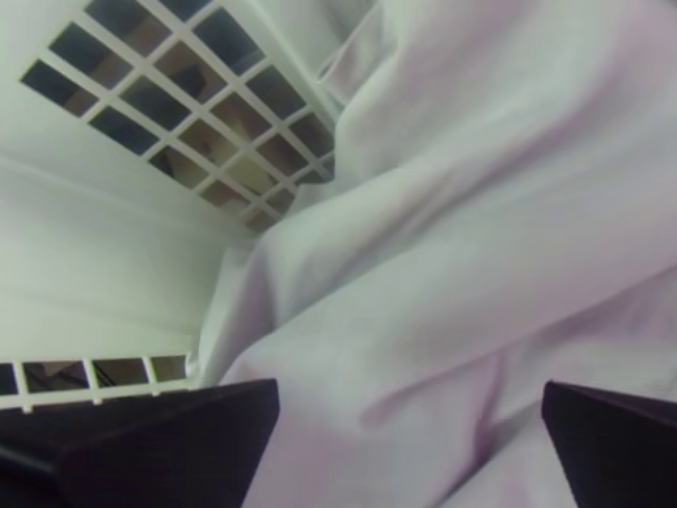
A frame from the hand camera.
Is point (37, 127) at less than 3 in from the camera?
No
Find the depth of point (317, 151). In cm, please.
Depth: 24.6 cm.
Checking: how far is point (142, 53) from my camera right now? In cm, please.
15.4 cm from the camera.
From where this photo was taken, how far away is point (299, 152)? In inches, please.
It's about 9.5 in away.
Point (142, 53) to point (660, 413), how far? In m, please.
Roughly 0.195 m in a straight line.
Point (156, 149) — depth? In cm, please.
About 20.0 cm from the camera.
